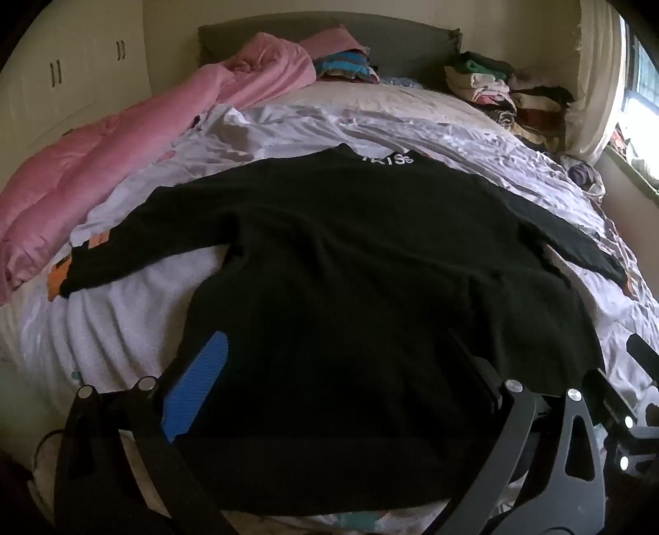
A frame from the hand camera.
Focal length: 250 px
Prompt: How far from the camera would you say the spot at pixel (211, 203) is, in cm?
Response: Approximately 27.5 centimeters

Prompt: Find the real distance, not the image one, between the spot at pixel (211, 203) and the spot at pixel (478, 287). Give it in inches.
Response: Approximately 11.8 inches

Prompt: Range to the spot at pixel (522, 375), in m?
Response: Approximately 0.148 meters

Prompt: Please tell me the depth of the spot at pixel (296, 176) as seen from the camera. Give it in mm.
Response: Approximately 320 millimeters

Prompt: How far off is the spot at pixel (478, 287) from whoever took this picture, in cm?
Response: Approximately 20.2 centimeters

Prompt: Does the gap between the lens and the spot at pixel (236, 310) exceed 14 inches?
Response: No

